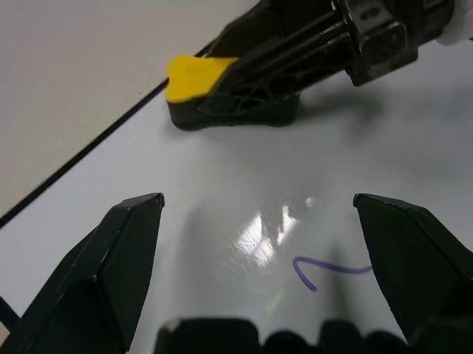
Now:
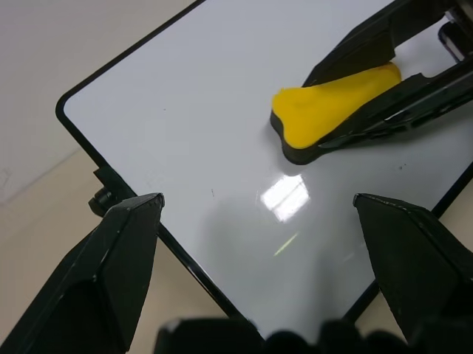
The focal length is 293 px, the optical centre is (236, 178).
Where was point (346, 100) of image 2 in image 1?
hidden
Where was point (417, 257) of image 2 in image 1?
on the gripper
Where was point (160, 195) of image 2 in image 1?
on the gripper
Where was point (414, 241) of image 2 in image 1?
on the gripper
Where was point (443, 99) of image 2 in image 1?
moved
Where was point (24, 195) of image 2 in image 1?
out of view
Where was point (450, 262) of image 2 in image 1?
on the gripper
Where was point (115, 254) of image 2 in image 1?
on the gripper
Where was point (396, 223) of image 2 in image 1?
on the gripper
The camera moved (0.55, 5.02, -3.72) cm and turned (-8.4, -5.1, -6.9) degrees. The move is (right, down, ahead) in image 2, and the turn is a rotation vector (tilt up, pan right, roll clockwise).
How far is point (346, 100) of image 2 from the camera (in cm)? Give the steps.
In image 1: hidden, so can't triangulate
Depth ≈ 14.3 cm
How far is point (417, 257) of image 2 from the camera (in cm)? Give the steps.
In image 1: it moves with the camera, so can't triangulate
Depth ≈ 7.1 cm
